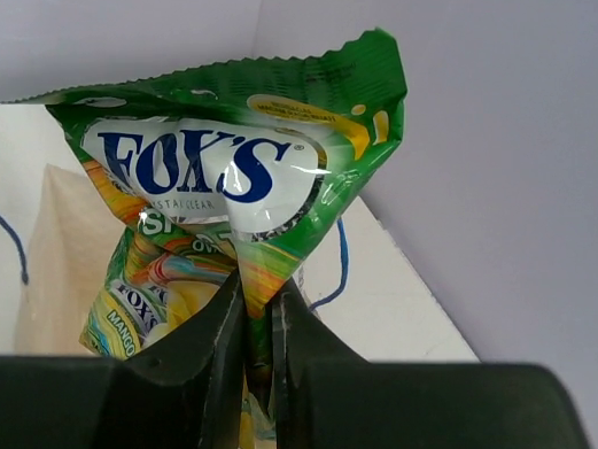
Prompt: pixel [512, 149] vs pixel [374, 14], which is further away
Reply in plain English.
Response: Pixel [374, 14] is the farther one.

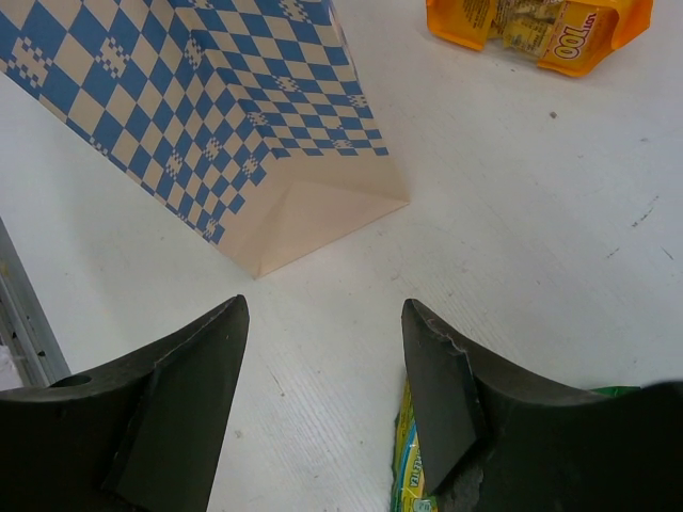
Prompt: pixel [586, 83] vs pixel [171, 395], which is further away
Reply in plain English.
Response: Pixel [586, 83] is the farther one.

